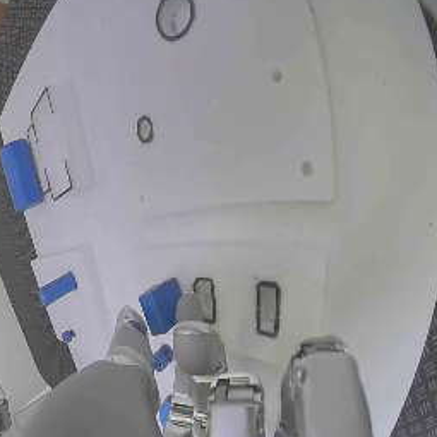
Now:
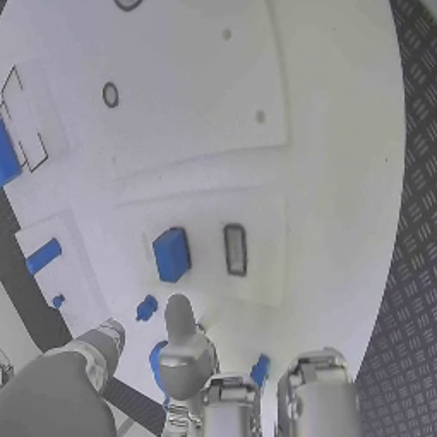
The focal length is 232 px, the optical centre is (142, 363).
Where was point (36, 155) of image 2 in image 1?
[61, 183]
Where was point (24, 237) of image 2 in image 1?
[40, 266]
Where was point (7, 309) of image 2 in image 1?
[16, 334]
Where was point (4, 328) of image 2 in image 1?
[10, 352]
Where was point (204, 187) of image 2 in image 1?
[238, 238]
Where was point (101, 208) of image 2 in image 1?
[124, 247]
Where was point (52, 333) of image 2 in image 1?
[59, 368]
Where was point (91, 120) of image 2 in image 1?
[122, 154]
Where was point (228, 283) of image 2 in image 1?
[256, 343]
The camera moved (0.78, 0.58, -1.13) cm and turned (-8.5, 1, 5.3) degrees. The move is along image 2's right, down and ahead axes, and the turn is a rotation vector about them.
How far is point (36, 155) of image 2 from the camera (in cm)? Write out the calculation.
In image 1: (61, 183)
Lens distortion: too large to triangulate
Depth by eye ≈ 14.3 cm
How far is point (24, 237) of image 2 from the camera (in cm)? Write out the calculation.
In image 1: (40, 266)
Lens distortion: too large to triangulate
Depth by eye ≈ 26.2 cm
